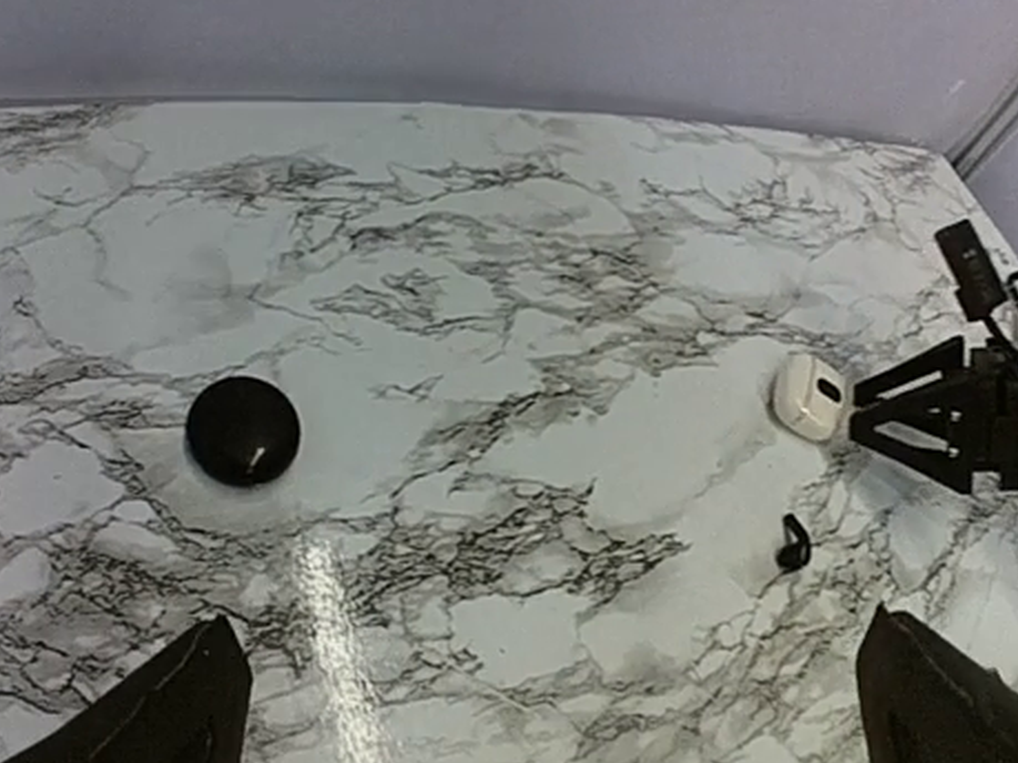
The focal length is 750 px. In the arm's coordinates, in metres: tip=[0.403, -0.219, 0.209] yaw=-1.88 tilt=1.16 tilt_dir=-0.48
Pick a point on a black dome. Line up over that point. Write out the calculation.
Black dome: pixel (245, 431)
Where the gripper would land: (359, 751)
Gap right in the image ≈ -0.063 m
Gap up in the image ≈ 0.121 m
Image right, in the arm's axes = (cos(yaw), sin(yaw)) = (cos(-1.88), sin(-1.88)) = (-0.304, -0.953)
Image up, in the arm's axes = (-sin(yaw), cos(yaw)) = (0.953, -0.304)
Move = gap right · image right + gap up · image up = -0.063 · (-0.304, -0.953) + 0.121 · (0.953, -0.304) = (0.134, 0.023) m
Goal = tip + move = (0.403, -0.219) + (0.134, 0.023) = (0.537, -0.196) m
Distance to move = √(0.134² + 0.023²) = 0.136 m
Lined up already (within 0.02 m)? 0.136 ≥ 0.02, so no
